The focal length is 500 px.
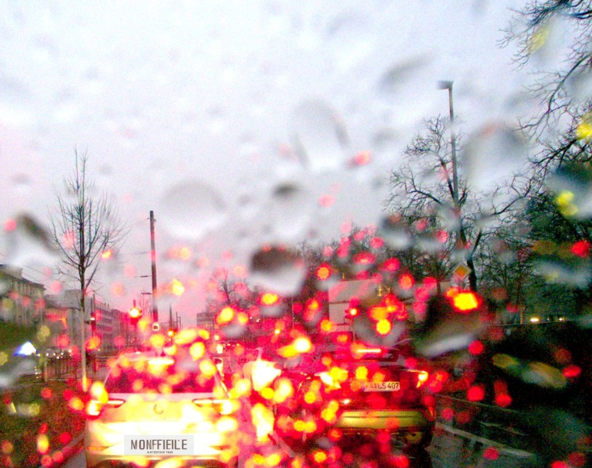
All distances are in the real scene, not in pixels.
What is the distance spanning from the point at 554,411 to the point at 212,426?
7.89 m

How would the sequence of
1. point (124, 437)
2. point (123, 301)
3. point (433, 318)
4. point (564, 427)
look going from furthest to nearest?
point (123, 301), point (433, 318), point (564, 427), point (124, 437)

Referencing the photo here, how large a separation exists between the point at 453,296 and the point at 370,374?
9.16m

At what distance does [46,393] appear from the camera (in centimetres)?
1356

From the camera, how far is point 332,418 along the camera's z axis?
262 inches

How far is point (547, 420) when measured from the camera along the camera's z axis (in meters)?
9.84

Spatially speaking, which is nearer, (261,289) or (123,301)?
(261,289)

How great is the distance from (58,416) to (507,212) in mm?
12581

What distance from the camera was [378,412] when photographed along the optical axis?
21.9ft

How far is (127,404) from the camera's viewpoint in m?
4.77

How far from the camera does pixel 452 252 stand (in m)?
15.5

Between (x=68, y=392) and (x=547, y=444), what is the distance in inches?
472

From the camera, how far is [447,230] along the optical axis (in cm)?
1560

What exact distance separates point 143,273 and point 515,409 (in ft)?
79.2

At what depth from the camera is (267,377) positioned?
13.4m

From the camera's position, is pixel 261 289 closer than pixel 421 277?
Yes

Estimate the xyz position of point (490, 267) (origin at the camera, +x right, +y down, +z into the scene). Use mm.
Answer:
(5112, 1023, 15257)

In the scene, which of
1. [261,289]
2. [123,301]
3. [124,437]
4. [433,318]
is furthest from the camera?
[123,301]

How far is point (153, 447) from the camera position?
464 centimetres

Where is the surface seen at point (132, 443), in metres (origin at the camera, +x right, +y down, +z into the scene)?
(-1.65, 2.07, 4.64)

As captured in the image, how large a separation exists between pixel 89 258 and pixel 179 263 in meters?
16.8

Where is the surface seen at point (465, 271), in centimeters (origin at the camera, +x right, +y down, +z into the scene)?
(453, 113, 1540)
